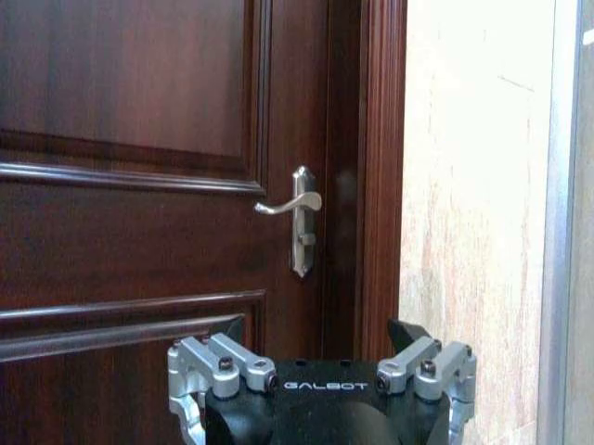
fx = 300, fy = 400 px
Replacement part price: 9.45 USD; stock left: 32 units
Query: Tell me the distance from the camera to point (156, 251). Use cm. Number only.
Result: 43.8
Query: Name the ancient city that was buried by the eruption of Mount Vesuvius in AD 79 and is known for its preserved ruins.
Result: The city was Pompeii.
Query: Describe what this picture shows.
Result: A robot gripper is in front of a dark reddish-brown wooden door with a silver lever handle, next to a pale, streaked wall.
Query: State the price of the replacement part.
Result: 9.45 USD
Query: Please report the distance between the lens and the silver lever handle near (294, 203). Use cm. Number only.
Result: 48.2
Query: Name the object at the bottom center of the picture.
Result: It is a black and silver robot gripper.
